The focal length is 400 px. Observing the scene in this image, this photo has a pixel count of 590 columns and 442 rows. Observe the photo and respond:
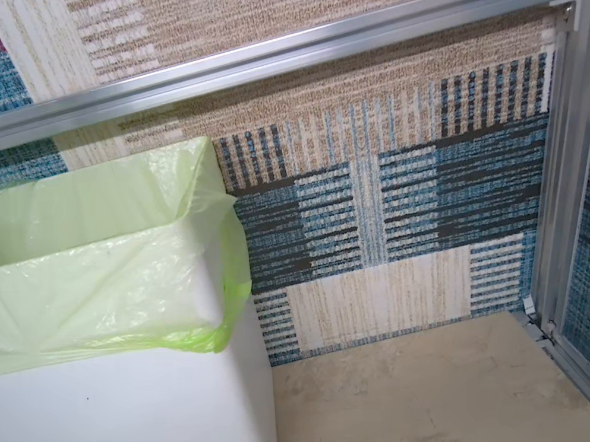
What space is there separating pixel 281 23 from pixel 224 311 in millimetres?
282

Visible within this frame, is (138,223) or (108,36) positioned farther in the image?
(138,223)

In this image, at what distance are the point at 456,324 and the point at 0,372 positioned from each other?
1.734ft

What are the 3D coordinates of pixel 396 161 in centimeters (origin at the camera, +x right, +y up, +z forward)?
(12.0, 6.4, 49.6)

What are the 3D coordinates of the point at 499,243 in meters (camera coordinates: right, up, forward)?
(0.273, -0.031, 0.549)

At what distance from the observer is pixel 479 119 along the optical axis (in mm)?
484

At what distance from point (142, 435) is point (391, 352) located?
344 millimetres

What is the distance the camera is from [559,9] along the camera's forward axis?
43.1cm

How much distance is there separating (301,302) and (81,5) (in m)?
0.40

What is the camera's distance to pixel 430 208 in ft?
1.72

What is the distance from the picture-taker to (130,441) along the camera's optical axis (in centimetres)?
32.2

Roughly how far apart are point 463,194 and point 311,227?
0.19 meters

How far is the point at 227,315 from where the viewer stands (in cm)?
30.0

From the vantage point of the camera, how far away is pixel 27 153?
0.45m

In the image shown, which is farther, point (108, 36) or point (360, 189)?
point (360, 189)

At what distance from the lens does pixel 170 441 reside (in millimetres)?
328

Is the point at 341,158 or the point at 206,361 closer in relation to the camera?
the point at 206,361

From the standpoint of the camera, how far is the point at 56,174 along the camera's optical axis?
1.433ft

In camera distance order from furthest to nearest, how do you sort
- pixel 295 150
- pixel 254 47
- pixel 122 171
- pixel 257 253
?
pixel 257 253 → pixel 295 150 → pixel 122 171 → pixel 254 47

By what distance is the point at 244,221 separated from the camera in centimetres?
51.0

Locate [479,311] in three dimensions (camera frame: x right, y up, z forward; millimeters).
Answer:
(268, -125, 586)

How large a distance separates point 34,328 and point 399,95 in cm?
40.7

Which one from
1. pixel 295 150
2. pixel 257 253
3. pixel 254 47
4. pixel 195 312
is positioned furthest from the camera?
pixel 257 253
